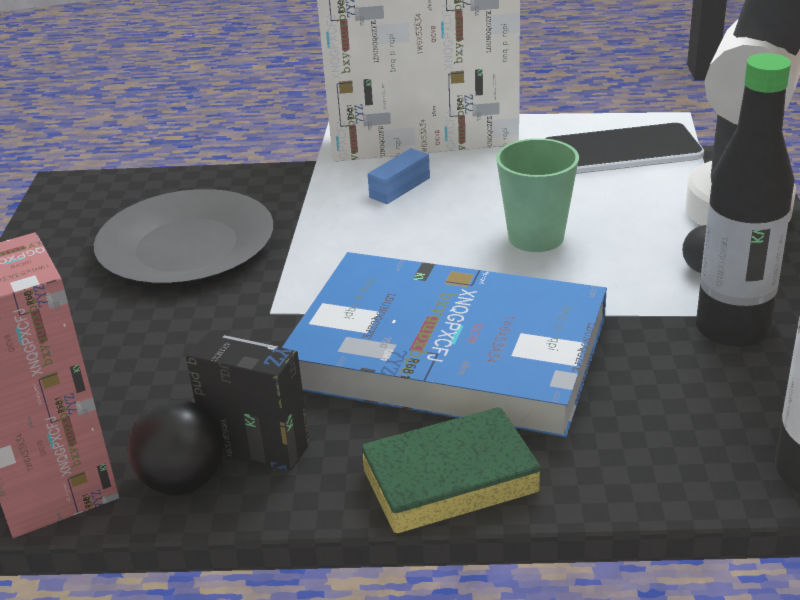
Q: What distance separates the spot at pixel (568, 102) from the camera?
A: About 3.110 m.
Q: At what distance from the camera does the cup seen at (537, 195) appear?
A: 1.018 m, roughly.
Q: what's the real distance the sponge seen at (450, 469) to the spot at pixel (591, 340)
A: 0.196 m
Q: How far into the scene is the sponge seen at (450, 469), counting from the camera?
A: The depth is 0.793 m.
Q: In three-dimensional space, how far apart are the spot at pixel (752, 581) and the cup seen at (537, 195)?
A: About 0.959 m.
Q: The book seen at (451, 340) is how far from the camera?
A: Its depth is about 0.904 m.
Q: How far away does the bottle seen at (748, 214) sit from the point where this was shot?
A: The camera is 0.861 m from the bottle seen at (748, 214).
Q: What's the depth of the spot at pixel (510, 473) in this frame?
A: Around 0.787 m.
